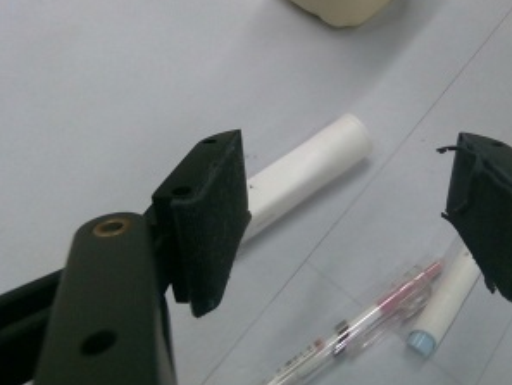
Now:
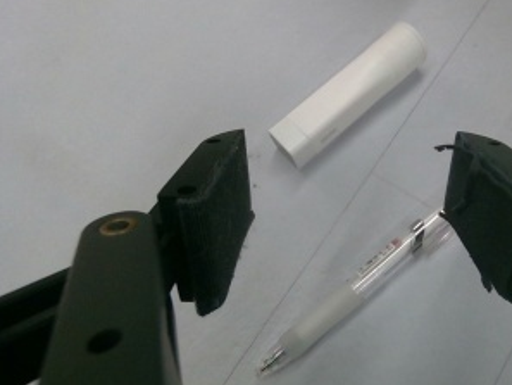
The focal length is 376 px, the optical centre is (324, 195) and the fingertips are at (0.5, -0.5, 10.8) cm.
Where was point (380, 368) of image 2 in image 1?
out of view
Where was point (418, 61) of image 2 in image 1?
[364, 152]
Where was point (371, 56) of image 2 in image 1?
[316, 144]
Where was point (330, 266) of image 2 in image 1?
[249, 361]
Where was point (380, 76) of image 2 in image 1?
[324, 165]
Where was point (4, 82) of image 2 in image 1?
out of view
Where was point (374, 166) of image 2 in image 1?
[309, 255]
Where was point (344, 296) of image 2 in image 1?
out of view
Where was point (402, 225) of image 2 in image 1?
[329, 323]
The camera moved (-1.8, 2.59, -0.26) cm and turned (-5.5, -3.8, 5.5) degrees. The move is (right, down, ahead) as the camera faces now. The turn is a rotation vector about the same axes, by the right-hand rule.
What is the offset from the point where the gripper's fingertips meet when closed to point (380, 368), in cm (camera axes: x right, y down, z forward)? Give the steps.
Match in image 1: out of view, so can't triangulate
Depth by eye ≈ 15.6 cm
Right of the camera = (x − centre x) × depth / focal length = (380 − 324) × 15.6 / 376 = 2.3 cm
Down from the camera = (y − centre y) × depth / focal length = (368 − 195) × 15.6 / 376 = 7.2 cm
From the fingertips = (right, down, depth) − fingertips = (2.3, 7.2, 15.6) − (0.5, -0.5, 10.8) = (1.8, 7.7, 4.8) cm
Between the fingers? no
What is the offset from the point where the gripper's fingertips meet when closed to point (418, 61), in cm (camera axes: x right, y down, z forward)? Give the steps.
Match in image 1: (364, 152)
Lens distortion: small
Without the rotation = (364, 152) rotated by (5.5, 3.8, -5.5) degrees = (384, 109)
Parallax in y = 109 − 61 = 48 px
Pixels from centre = 109 − 195 = -86 px
Depth = (focal length × move down − pixels from centre × move ahead) / parallax = (376 × 2.59 − (-86) × (-0.26)) / 48 = (973.84 − 22.36) / 48 = 951.48 / 48 = 19.8 cm
Right of the camera = (x − centre x) × depth / focal length = (418 − 324) × 19.8 / 376 = 5.0 cm
Down from the camera = (y − centre y) × depth / focal length = (61 − 195) × 19.8 / 376 = -7.1 cm
From the fingertips = (right, down, depth) − fingertips = (5.0, -7.1, 19.8) − (0.5, -0.5, 10.8) = (4.5, -6.6, 9.0) cm
Between the fingers? no
